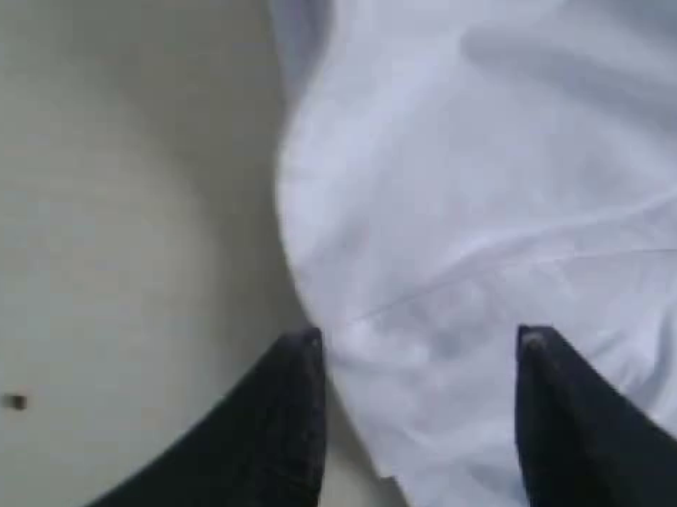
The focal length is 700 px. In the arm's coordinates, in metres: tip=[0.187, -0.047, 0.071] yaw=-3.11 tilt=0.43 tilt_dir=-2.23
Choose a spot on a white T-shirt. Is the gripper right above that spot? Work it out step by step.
White T-shirt: pixel (529, 168)
Going straight down, the gripper lands at: (347, 307)
Error right in the image ≈ 0.061 m
Error up in the image ≈ 0.037 m
Image right, in the arm's axes = (cos(yaw), sin(yaw)) = (cos(-3.11), sin(-3.11)) = (-1.000, -0.032)
Image up, in the arm's axes = (-sin(yaw), cos(yaw)) = (0.032, -1.000)
Move = error right * image right + error up * image up = 0.061 * (-1.000, -0.032) + 0.037 * (0.032, -1.000) = (-0.060, -0.039) m
Target = tip + move = (0.187, -0.047) + (-0.060, -0.039) = (0.127, -0.086) m
Length of the move = sqrt((-0.060)^2 + (-0.039)^2) = 0.072 m
Lined up (within 0.02 m)? 0.072 >= 0.02, so no
